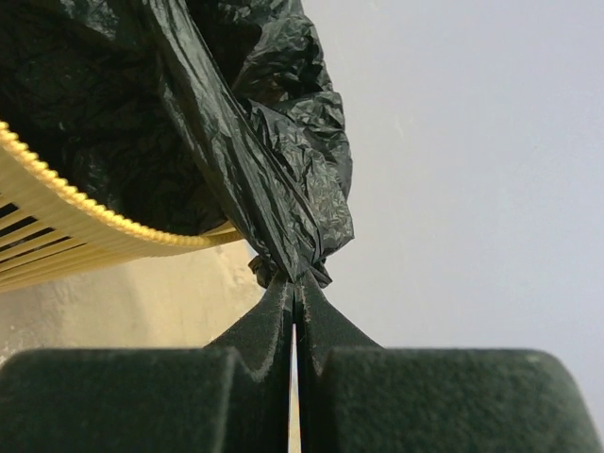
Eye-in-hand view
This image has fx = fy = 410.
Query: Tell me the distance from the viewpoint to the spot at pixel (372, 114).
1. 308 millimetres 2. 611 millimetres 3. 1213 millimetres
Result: 2
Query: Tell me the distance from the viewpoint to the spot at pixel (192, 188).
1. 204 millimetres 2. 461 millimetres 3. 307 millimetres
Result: 1
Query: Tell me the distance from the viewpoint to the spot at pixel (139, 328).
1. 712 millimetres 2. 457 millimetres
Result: 2
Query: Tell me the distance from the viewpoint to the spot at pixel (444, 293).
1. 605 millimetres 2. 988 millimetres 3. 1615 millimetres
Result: 1
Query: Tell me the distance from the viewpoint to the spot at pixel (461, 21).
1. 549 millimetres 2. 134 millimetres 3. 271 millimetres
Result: 1
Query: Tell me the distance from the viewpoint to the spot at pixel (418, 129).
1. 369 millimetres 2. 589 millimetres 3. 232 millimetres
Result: 2
